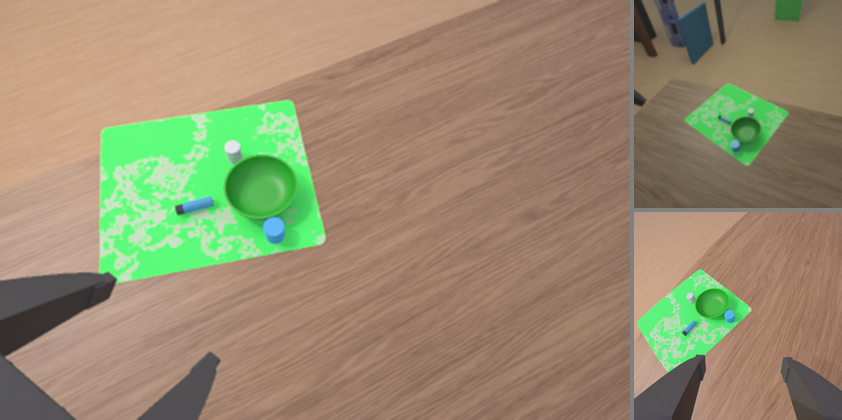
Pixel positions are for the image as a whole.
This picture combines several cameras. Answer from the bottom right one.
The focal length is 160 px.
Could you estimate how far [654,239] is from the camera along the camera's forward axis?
2.059 m

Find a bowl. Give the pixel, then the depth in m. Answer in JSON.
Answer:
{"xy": [712, 303], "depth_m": 0.481}

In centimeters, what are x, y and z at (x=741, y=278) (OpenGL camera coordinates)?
(1.2, 12.1, -52.3)

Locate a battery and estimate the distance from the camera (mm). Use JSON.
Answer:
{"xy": [689, 327], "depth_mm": 438}

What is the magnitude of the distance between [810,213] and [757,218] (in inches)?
12.55

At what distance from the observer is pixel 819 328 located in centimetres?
42.3

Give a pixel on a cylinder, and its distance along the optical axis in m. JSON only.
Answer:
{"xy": [729, 316], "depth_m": 0.430}

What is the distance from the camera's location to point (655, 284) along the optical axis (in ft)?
5.268

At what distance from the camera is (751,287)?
1.655 feet

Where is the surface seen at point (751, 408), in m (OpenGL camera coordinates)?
(0.032, -0.218, -0.343)

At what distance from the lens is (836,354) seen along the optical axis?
383mm

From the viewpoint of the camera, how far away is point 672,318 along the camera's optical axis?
18.59 inches

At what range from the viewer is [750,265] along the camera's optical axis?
1.802 feet

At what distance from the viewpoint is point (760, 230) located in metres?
0.650
